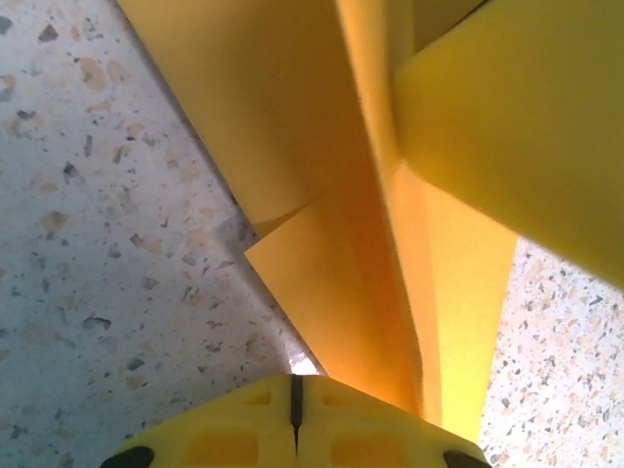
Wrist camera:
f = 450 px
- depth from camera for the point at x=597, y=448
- The point at x=597, y=448 sits about 5.7 in away.
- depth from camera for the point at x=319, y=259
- The point at x=319, y=259 sits about 3.5 in away.
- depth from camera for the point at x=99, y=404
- The point at x=99, y=404 sits about 3.2 in away.
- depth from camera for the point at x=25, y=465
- The point at x=25, y=465 sits about 3.0 in away.
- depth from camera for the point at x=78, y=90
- The point at x=78, y=90 sits about 2.9 in away.
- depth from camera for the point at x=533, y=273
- The point at x=533, y=273 sits about 4.9 in away.
